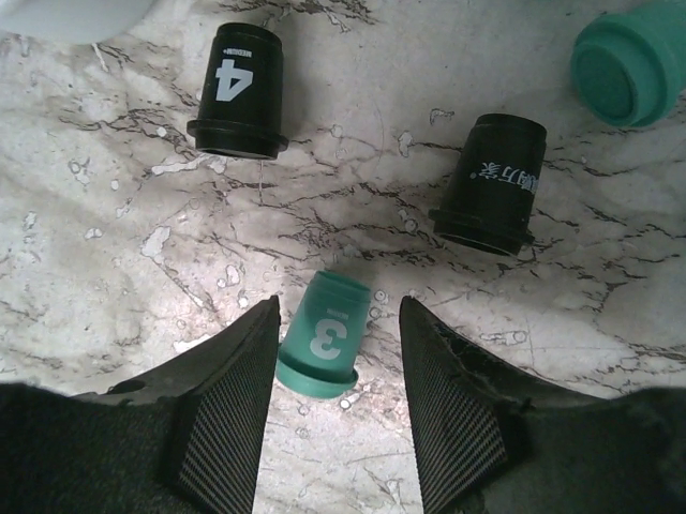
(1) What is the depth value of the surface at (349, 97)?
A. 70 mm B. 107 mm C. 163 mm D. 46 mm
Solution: C
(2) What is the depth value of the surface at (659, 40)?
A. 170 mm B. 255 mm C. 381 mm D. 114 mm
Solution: D
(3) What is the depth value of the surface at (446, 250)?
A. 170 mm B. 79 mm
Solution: A
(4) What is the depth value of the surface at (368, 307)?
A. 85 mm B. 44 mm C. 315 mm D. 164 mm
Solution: D
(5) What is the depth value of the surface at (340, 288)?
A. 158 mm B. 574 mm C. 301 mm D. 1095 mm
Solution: A
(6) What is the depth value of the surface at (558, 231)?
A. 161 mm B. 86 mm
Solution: A
